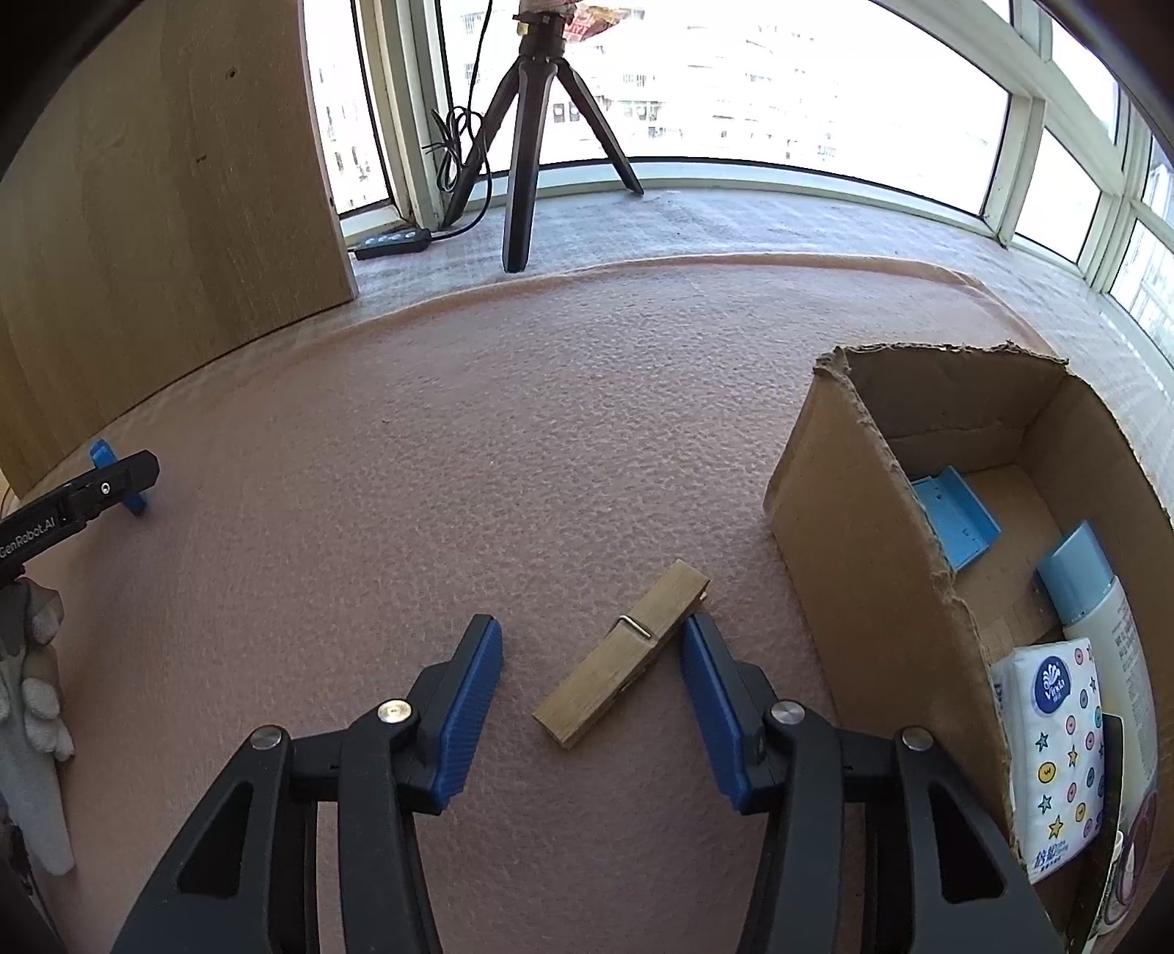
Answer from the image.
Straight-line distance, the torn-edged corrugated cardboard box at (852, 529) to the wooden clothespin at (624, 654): 6.4 centimeters.
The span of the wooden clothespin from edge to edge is 1.4 centimeters.
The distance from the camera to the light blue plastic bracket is 12.2 centimeters.
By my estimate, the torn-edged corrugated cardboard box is 9.1 centimeters from the camera.
